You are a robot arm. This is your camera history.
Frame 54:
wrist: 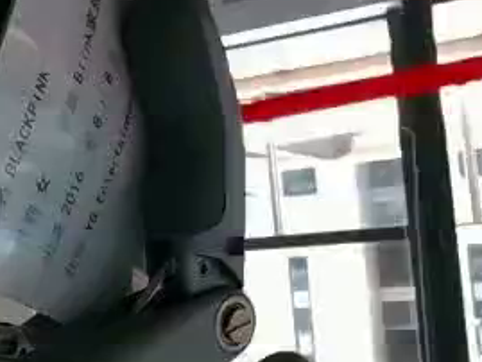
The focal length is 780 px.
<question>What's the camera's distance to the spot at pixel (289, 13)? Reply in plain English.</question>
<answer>That's 3.36 m.</answer>
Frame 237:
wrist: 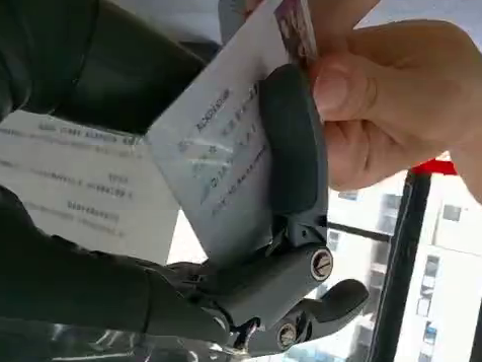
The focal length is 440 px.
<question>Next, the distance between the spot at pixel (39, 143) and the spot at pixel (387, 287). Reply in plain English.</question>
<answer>approx 3.08 m</answer>
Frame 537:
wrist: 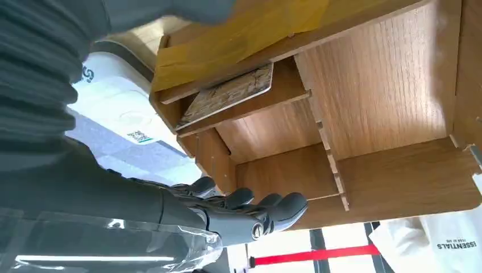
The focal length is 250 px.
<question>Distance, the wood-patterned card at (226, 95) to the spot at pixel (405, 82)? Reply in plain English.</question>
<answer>I'd say 0.14 m.</answer>
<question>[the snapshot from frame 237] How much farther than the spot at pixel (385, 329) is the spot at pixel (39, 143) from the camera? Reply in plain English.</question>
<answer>Something like 0.98 m.</answer>
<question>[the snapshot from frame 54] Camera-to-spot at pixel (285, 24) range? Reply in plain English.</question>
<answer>The camera is 3.36 m from the spot at pixel (285, 24).</answer>
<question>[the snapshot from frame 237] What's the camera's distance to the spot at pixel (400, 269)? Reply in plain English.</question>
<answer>It's about 3.00 m away.</answer>
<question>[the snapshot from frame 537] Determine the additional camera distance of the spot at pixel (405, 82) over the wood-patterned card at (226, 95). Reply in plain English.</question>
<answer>Estimated 0.06 m.</answer>
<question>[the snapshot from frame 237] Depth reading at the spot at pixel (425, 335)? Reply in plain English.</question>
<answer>The spot at pixel (425, 335) sits about 2.85 m away.</answer>
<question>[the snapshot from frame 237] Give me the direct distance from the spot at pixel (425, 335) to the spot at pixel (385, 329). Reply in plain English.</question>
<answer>It's about 0.27 m.</answer>
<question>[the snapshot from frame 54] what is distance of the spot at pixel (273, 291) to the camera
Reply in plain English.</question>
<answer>Somewhere near 3.47 m.</answer>
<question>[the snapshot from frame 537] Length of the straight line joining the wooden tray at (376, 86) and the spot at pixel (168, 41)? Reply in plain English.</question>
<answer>roughly 0.17 m</answer>
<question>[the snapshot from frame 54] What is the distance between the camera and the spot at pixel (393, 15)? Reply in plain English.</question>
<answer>Estimated at 3.36 m.</answer>
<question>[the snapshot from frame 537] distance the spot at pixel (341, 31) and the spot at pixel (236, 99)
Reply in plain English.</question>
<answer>Roughly 0.07 m.</answer>
